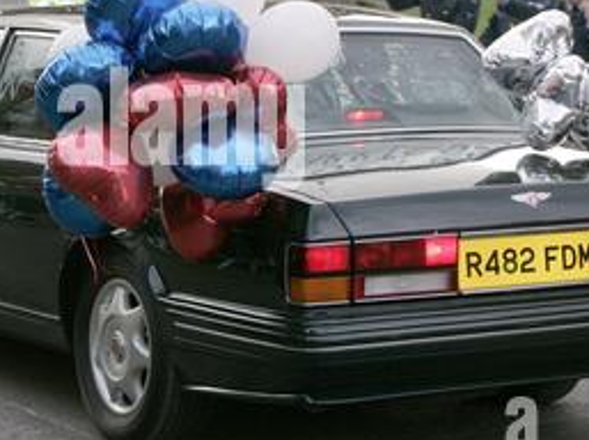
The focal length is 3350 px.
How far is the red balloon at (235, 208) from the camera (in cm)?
992.2
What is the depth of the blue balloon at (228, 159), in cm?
986.8
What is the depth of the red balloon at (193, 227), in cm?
1015.1
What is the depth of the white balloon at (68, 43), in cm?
1177.8
